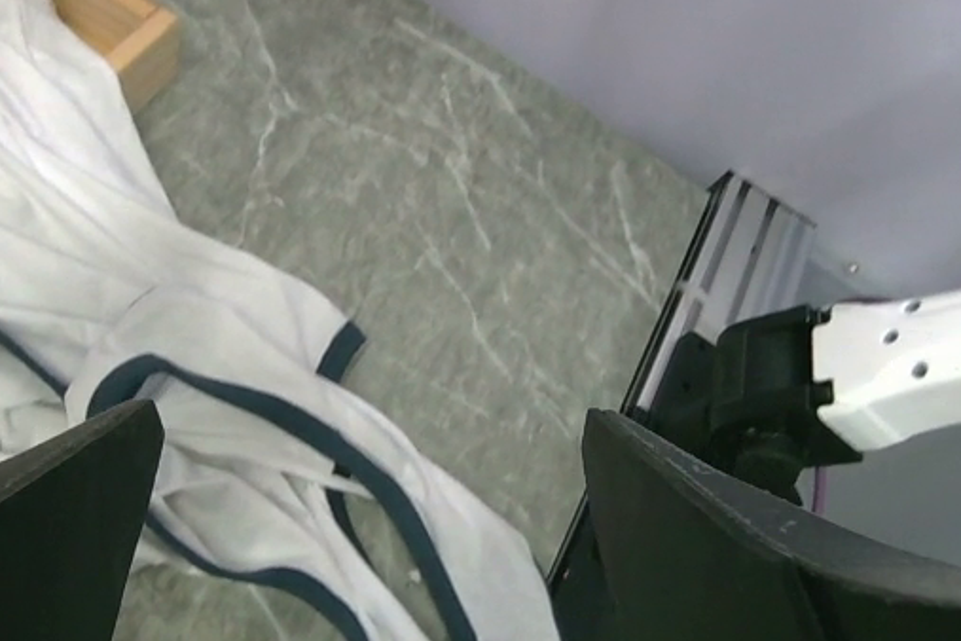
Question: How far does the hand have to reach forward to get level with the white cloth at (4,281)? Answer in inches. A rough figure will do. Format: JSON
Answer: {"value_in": 8}

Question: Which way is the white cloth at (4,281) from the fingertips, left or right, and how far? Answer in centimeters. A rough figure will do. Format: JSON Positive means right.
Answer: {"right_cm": -21}

